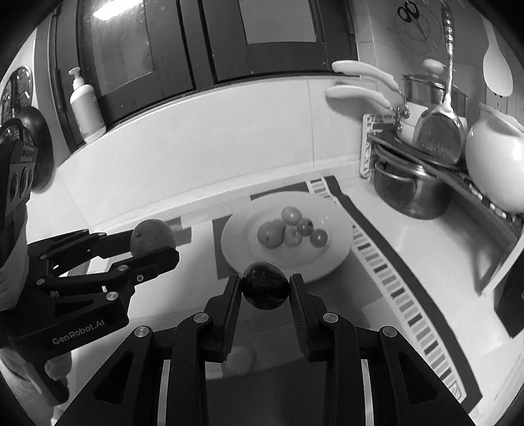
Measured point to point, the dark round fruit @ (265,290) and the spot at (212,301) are 0.031 meters apart.
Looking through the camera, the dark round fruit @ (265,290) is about 0.109 meters away.
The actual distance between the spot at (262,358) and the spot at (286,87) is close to 0.437 meters.
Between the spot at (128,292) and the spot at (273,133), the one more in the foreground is the spot at (128,292).
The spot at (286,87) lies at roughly 0.317 meters from the camera.
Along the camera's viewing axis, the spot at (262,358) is 0.198 meters out.
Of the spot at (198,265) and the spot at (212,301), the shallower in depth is the spot at (212,301).
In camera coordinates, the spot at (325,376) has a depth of 0.169 meters.
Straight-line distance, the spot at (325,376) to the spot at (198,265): 0.255 meters.
